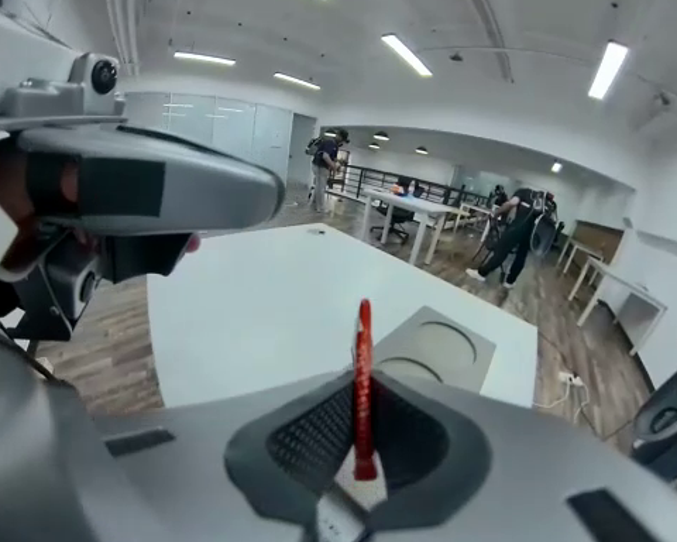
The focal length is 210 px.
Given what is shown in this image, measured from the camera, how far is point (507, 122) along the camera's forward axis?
2.598 meters

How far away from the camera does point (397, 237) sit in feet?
10.789

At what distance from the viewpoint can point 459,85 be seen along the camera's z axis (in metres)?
2.895

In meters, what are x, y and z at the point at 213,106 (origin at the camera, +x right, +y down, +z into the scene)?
(-2.884, -3.587, 3.760)

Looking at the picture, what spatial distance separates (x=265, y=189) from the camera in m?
0.085

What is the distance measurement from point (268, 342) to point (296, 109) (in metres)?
6.445

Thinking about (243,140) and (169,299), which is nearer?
(169,299)

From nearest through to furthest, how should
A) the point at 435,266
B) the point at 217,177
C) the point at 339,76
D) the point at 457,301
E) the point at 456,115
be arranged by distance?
1. the point at 217,177
2. the point at 457,301
3. the point at 435,266
4. the point at 456,115
5. the point at 339,76

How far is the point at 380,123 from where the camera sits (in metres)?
4.394

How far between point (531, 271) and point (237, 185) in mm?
4348

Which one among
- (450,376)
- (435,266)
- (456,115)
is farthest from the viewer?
(456,115)

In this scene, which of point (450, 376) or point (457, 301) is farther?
point (457, 301)

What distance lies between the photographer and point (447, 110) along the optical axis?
3272 mm

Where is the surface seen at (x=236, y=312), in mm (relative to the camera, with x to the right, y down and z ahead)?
(-167, 67, 335)

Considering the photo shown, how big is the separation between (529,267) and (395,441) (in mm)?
4524

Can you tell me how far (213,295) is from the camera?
1.190 ft

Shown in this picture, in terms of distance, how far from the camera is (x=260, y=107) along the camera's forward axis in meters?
4.382

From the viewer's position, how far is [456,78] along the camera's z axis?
112.42 inches

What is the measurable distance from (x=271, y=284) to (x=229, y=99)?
575.3 centimetres

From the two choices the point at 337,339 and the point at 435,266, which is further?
the point at 435,266

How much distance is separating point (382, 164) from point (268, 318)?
6.267 m

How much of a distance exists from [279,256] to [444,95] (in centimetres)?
488.2

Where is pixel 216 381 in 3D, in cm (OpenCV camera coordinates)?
(-14.6, 12.9, 22.3)
